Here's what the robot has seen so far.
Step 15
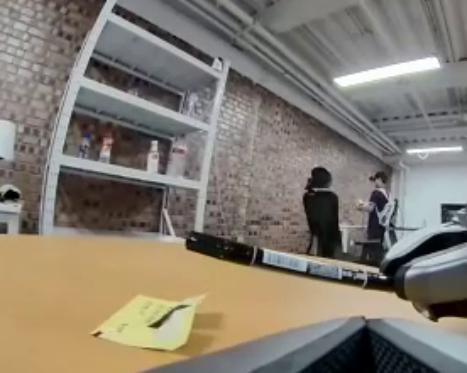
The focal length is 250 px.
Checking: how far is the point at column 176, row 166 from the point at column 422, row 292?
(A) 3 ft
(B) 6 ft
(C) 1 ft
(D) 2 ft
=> (B) 6 ft
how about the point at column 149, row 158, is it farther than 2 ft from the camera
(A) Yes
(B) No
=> (A) Yes
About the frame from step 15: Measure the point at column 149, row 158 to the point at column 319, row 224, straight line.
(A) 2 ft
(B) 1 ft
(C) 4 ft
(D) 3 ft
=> (C) 4 ft
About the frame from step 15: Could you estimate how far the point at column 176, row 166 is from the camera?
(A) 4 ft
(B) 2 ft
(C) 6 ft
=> (C) 6 ft
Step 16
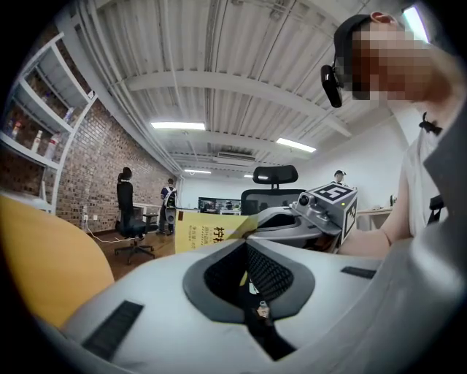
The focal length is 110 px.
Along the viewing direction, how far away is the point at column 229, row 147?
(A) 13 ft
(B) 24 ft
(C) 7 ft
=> (A) 13 ft
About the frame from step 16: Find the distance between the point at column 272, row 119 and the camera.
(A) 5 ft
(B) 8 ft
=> (B) 8 ft
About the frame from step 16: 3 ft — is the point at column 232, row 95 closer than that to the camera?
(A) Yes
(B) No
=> (B) No
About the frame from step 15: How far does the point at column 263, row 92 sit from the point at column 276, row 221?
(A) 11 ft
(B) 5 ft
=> (B) 5 ft
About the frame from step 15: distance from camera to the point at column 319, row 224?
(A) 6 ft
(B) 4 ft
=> (A) 6 ft
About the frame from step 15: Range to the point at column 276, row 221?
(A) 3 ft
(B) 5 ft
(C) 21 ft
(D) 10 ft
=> (D) 10 ft
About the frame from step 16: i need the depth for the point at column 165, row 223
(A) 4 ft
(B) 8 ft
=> (B) 8 ft
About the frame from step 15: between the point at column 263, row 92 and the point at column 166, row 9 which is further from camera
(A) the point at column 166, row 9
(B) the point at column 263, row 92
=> (B) the point at column 263, row 92
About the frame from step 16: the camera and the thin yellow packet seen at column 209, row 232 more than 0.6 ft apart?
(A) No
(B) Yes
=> (A) No
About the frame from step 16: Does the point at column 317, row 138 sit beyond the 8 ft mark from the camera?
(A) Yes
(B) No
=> (A) Yes
